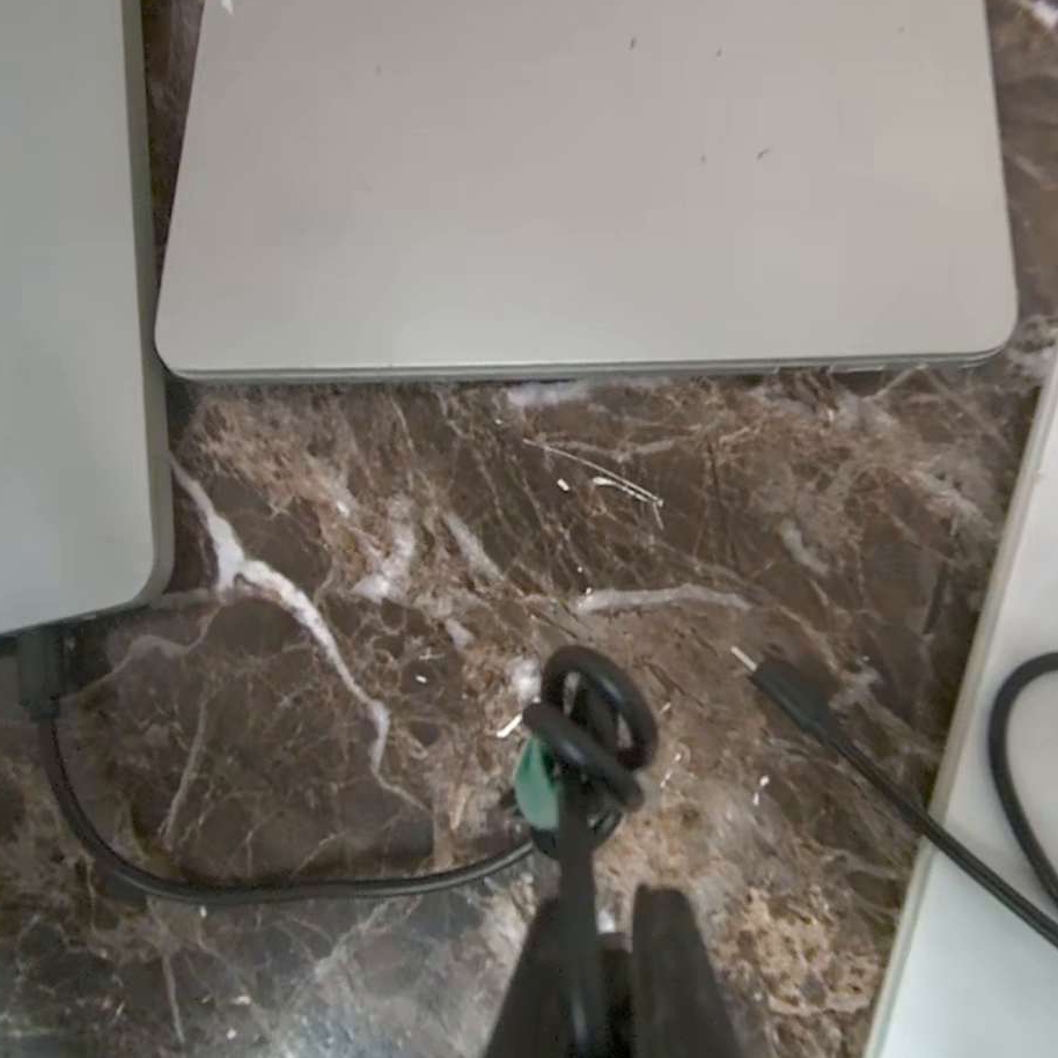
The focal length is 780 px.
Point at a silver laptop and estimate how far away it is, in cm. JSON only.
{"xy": [595, 103], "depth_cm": 20.1}
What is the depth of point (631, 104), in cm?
20.0
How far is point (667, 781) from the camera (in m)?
0.176
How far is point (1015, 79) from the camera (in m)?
0.208
